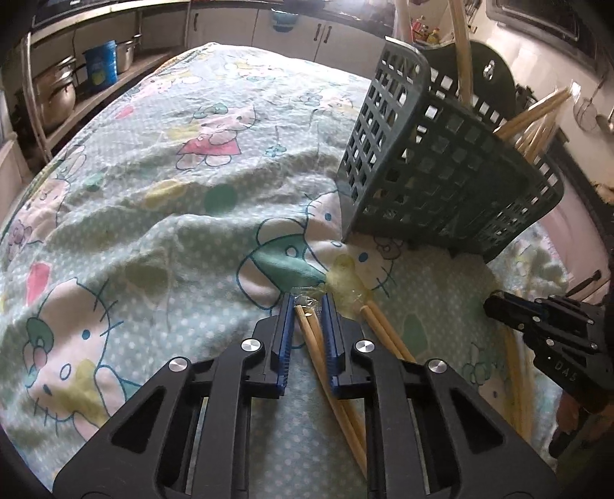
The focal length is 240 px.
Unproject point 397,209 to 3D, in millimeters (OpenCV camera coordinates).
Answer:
(58, -22, 141)

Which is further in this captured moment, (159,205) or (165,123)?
(165,123)

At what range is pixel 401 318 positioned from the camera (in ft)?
0.43

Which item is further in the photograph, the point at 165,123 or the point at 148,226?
the point at 165,123

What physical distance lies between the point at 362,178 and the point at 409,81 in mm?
68

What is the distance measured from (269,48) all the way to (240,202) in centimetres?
150.9

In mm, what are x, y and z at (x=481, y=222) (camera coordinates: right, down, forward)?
(137, -17, 149)

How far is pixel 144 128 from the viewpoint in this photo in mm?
173

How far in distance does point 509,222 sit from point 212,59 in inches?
19.70

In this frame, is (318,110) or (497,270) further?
(318,110)

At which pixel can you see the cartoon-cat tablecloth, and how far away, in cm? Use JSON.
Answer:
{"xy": [153, 191], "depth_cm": 13.0}

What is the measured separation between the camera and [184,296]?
10.6 centimetres

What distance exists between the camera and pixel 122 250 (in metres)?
0.10

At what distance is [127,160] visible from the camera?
14.5cm

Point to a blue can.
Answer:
(100, 65)

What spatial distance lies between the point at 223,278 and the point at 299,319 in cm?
4.5

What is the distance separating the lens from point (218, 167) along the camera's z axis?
162mm

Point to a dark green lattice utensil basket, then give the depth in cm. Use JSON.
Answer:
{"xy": [441, 184], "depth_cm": 12.0}

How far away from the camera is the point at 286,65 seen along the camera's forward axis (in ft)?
1.17

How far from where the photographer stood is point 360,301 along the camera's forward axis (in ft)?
0.43
